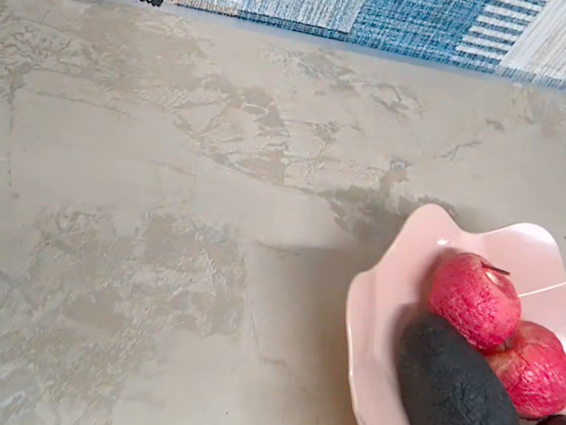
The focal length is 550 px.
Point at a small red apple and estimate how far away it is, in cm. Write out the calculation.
Position in the image: (473, 298)
Opposite edges: (453, 325), (501, 270)
Apparent size = √((501 - 453)² + (325 - 270)²) = 73 px
True size ≈ 4.8 cm
Distance = focal length · true size / apparent size = 550 · 4.8 / 73 = 36.2 cm
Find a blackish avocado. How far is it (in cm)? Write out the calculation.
Position in the image: (456, 400)
Opposite edges: (410, 423), (490, 368)
Apparent size = √((490 - 410)² + (423 - 368)²) = 97 px
True size ≈ 5.7 cm
Distance = focal length · true size / apparent size = 550 · 5.7 / 97 = 32.3 cm
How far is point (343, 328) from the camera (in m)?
0.381
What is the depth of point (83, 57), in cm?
45.8
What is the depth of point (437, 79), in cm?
60.5
